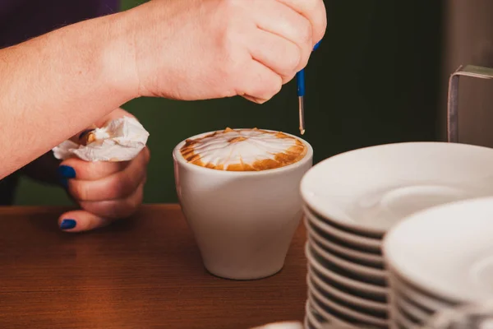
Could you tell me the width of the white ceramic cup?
103 mm
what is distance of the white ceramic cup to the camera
632 mm
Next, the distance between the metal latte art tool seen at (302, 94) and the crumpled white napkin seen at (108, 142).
150 mm
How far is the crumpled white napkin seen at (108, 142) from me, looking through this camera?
740 mm
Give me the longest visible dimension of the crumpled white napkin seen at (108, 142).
72 mm
